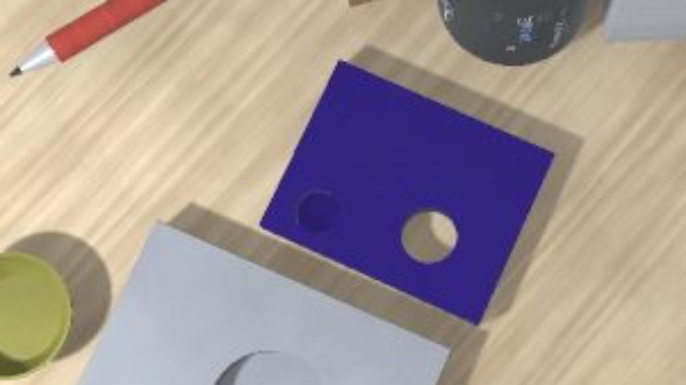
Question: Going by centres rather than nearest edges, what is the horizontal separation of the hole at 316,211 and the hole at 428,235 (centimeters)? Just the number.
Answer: 5.3

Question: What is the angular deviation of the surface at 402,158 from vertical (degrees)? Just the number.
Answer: 90

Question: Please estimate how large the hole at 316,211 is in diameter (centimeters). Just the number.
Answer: 2.0

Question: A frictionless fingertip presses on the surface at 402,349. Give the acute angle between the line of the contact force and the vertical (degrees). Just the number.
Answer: 0

